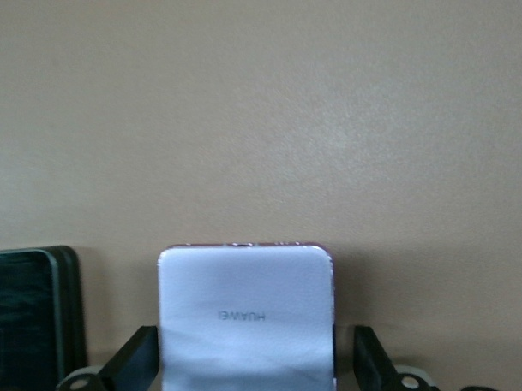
Move the end effector until it points at the pale lilac-white phone at (244, 296) — how far in each direction, sideways and vertical?
A) 0.00 meters to the left / 0.03 meters up
B) 0.00 meters to the left / 0.03 meters down

A

Move the end effector until it points at the small black phone at (35, 316) — how far in each direction, sideways and vertical?
A) 0.10 meters to the left / 0.02 meters up
B) 0.10 meters to the right / 0.02 meters up

A

distance from camera to the small black phone at (35, 316)?
A) 0.32 meters
B) 0.15 meters

B

